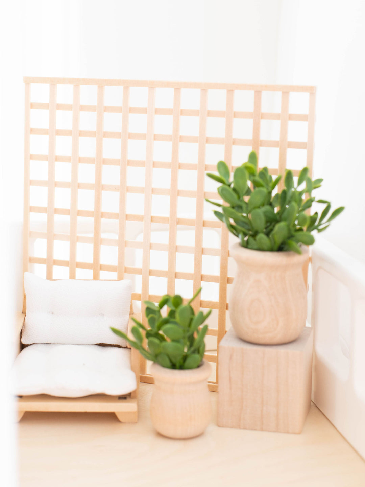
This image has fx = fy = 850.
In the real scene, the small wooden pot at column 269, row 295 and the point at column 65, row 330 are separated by thirteen centimetres, point to point.
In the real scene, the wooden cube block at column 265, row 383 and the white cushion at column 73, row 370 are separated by eleven centimetres, point to point.
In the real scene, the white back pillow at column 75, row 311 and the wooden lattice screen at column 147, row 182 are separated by nine centimetres, point to point.
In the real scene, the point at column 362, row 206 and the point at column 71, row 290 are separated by twenty-one centimetres, point to point.
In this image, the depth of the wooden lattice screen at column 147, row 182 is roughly fifty-three centimetres.
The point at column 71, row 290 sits fifty-two centimetres from the camera.
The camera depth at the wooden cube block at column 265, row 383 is forty-seven centimetres.
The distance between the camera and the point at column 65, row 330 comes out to fifty-two centimetres.
